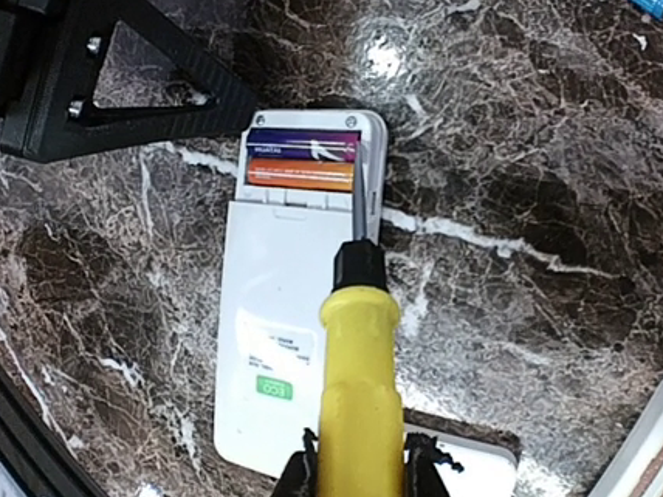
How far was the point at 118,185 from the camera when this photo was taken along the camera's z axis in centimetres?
23.8

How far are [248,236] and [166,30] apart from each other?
7.7 cm

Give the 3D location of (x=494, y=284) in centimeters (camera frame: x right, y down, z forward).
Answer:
(5.4, 1.2, 17.0)

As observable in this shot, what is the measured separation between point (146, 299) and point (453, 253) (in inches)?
5.56

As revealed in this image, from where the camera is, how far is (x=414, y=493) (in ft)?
0.254

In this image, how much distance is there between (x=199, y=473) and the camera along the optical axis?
23.1 cm

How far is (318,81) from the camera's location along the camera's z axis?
7.54 inches

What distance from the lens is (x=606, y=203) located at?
0.153 m

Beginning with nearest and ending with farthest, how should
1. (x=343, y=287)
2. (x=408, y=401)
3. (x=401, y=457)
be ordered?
(x=401, y=457) < (x=343, y=287) < (x=408, y=401)

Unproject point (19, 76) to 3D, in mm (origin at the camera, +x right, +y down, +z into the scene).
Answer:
(-93, -48, 132)

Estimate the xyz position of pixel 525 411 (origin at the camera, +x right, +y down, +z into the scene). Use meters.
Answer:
(0.066, 0.057, 0.169)

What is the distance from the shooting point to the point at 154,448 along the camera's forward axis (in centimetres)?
24.2

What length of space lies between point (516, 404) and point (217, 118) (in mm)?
144

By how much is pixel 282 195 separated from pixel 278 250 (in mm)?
19

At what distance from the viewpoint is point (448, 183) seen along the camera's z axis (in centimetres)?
17.4

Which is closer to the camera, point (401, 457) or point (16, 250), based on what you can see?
point (401, 457)

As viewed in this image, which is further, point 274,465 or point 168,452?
point 168,452

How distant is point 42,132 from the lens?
0.145m

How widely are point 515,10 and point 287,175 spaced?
98 millimetres

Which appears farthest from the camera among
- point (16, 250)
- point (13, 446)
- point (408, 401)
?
point (13, 446)

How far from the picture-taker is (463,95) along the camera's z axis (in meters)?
0.170

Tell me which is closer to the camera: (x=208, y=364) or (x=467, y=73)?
(x=467, y=73)

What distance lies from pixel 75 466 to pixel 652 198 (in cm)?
31.9
